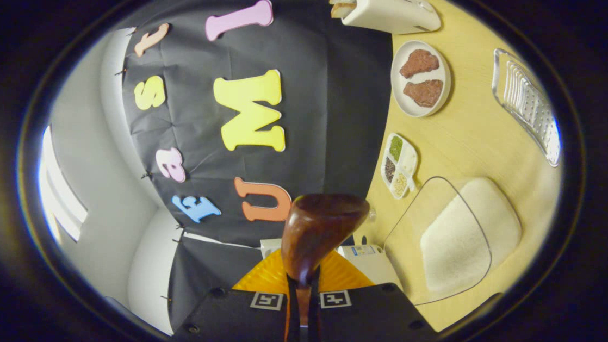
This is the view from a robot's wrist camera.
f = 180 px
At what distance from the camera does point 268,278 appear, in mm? Approximately 86 millimeters
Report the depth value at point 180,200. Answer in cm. Approximately 90.0 centimeters
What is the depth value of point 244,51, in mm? Approximately 459 millimeters
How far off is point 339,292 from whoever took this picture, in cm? Approximately 6.5 centimeters
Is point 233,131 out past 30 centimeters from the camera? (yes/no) Yes
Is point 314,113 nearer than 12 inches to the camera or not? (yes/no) No
